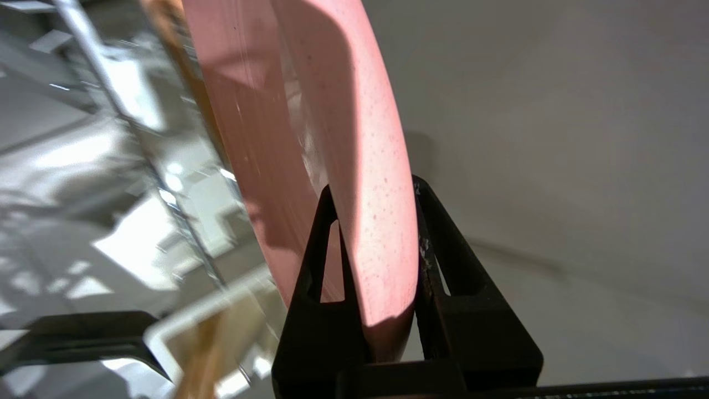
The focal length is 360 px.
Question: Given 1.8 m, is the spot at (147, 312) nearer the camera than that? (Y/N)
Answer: Y

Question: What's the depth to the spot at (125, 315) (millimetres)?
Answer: 793 mm

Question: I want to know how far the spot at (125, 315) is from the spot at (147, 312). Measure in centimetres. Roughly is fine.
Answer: 4 cm

